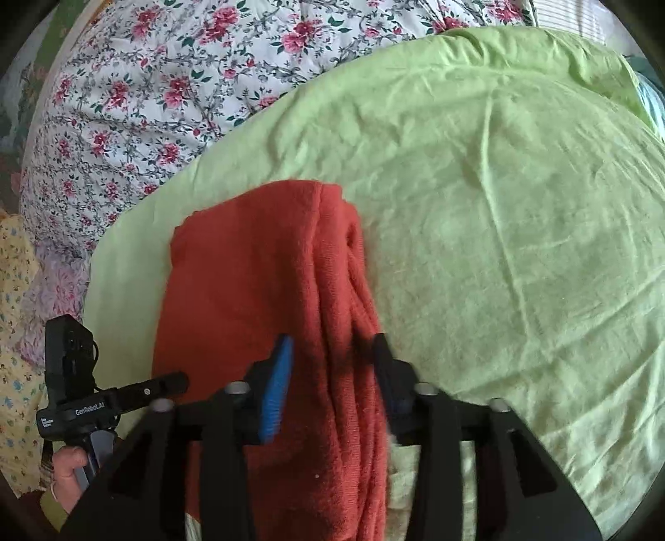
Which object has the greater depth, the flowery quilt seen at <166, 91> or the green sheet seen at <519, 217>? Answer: In this photo, of the flowery quilt seen at <166, 91> and the green sheet seen at <519, 217>, the more distant one is the flowery quilt.
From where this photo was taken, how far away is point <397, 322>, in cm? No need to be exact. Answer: Point <397, 322> appears at a camera distance of 15 centimeters.
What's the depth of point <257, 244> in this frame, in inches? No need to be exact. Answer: Seen from the camera, point <257, 244> lies at a depth of 7 inches.
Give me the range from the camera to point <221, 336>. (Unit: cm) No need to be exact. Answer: The estimated depth of point <221, 336> from the camera is 17 centimeters.
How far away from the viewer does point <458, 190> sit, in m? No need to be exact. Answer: The distance from the camera to point <458, 190> is 0.16 meters.
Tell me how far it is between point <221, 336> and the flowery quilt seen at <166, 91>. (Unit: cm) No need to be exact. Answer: The 3D distance between point <221, 336> and the flowery quilt seen at <166, 91> comes to 32 centimeters.
